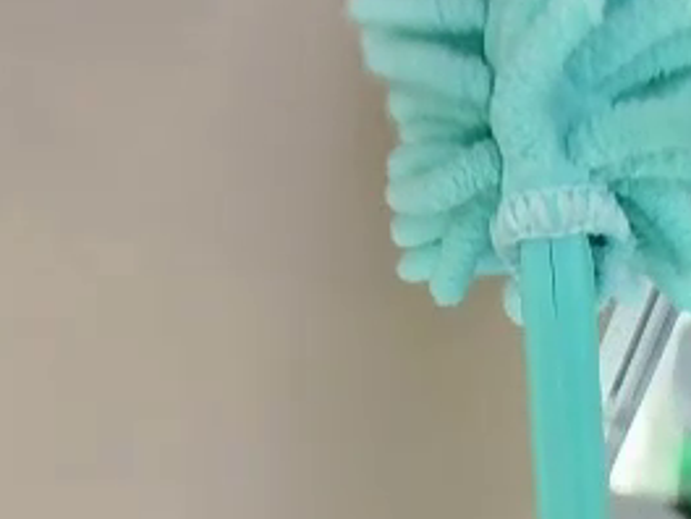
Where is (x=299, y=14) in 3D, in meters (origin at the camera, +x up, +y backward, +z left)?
(0.105, -0.402, 0.022)

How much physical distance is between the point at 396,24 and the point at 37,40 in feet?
1.051

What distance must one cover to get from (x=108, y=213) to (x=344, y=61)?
0.128 meters

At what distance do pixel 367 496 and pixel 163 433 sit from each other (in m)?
0.113

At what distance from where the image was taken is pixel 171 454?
1.591ft

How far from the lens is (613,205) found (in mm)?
123

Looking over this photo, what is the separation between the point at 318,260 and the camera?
1.459 ft

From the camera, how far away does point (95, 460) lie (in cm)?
48.8

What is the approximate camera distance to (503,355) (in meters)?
0.461

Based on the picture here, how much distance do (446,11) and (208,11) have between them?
0.295 metres

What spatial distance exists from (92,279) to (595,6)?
0.369 m

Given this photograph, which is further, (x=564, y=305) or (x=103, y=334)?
(x=103, y=334)

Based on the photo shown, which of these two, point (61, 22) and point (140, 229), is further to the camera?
point (140, 229)

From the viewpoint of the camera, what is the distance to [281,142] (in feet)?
1.390

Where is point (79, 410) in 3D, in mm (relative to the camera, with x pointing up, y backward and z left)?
(-73, -476, 138)

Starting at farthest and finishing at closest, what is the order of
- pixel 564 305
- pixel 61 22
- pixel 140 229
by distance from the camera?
pixel 140 229, pixel 61 22, pixel 564 305

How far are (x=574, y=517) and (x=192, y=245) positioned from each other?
343 millimetres

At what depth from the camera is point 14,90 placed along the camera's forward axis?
1.367 feet

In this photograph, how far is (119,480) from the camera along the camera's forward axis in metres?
0.492

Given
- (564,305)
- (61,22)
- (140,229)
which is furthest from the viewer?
(140,229)

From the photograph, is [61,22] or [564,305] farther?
[61,22]

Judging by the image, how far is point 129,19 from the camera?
40.4 centimetres

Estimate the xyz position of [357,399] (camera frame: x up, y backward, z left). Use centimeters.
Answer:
(-6.9, -47.1, -0.5)
